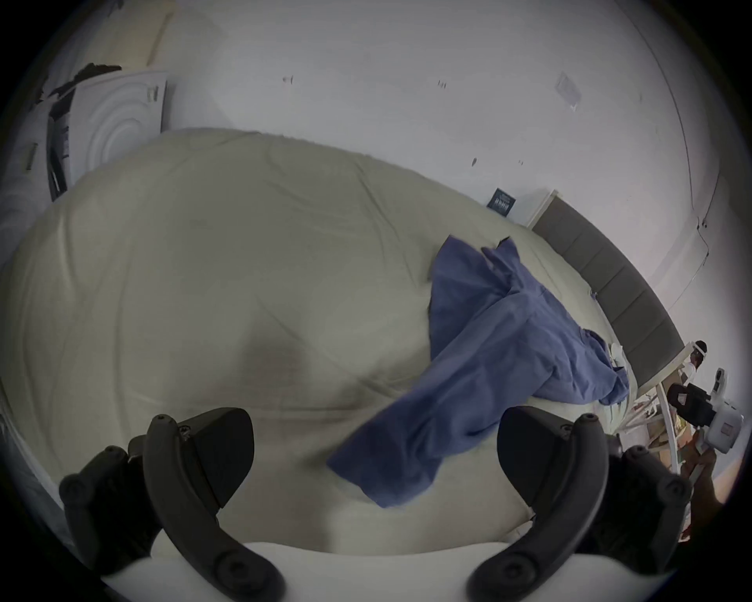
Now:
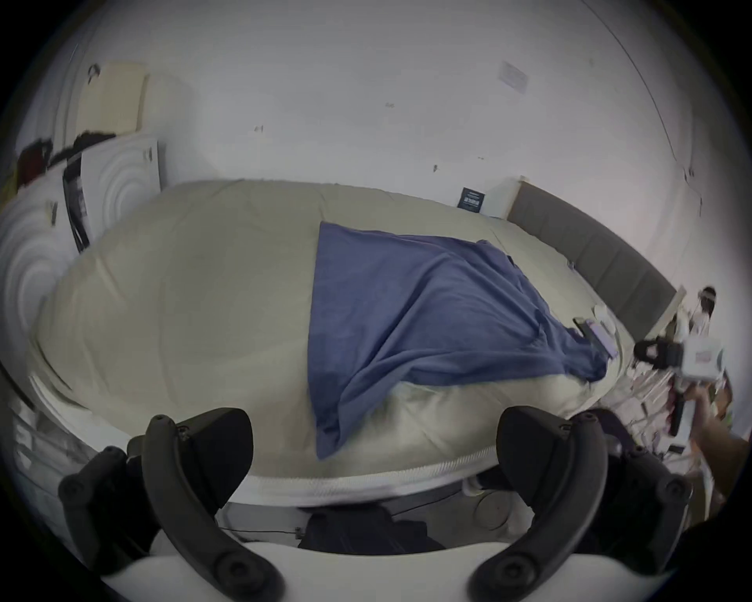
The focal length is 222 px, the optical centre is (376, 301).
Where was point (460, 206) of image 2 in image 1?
[489, 206]
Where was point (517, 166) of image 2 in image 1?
[552, 179]
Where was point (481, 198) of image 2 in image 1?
[511, 203]
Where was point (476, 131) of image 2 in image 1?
[522, 135]
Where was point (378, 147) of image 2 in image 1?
[419, 125]
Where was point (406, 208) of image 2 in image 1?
[449, 201]
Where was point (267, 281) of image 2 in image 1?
[308, 285]
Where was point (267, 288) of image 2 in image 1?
[311, 299]
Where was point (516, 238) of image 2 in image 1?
[547, 254]
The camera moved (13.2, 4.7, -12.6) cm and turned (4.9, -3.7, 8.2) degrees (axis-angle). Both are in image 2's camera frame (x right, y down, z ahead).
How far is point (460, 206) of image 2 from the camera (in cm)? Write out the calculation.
In image 1: (489, 206)
Lens distortion: too large to triangulate
Estimated depth ≈ 128.0 cm
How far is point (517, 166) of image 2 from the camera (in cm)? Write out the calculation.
In image 1: (552, 179)
Lens distortion: too large to triangulate
Estimated depth ≈ 110.8 cm
